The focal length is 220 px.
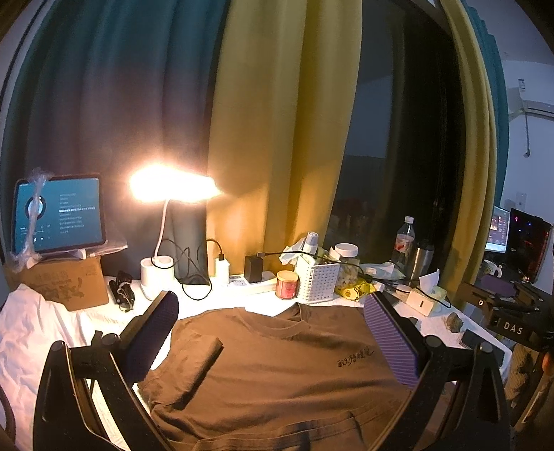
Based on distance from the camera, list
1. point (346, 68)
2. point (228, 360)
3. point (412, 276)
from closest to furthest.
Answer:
1. point (228, 360)
2. point (346, 68)
3. point (412, 276)

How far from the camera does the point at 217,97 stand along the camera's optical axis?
418mm

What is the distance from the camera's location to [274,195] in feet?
1.845

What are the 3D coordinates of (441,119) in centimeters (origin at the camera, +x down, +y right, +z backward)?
(-55.8, 86.4, -81.0)

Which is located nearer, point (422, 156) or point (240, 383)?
point (240, 383)

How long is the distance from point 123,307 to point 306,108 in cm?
65.4

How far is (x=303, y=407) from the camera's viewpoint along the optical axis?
0.251m

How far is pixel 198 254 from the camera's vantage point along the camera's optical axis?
1.822 ft

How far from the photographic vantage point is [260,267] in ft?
1.884

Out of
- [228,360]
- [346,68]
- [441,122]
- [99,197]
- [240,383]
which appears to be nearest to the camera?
[240,383]

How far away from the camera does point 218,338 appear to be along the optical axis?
0.363 metres

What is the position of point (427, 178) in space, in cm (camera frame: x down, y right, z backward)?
(-24.8, 78.4, -93.1)

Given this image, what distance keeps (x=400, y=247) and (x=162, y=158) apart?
2.521 ft

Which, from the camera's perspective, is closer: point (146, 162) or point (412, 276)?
point (146, 162)

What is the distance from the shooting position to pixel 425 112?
0.860 m

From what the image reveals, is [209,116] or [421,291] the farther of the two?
[421,291]

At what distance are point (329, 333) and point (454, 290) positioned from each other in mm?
667

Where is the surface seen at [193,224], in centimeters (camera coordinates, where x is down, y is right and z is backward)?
(-0.4, -20.9, -52.3)

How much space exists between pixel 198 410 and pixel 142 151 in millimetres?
489

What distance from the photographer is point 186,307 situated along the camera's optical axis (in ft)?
1.514

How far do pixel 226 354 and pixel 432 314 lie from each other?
57.4 cm

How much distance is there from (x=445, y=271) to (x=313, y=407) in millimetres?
791

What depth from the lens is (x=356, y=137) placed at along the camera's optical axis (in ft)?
2.909
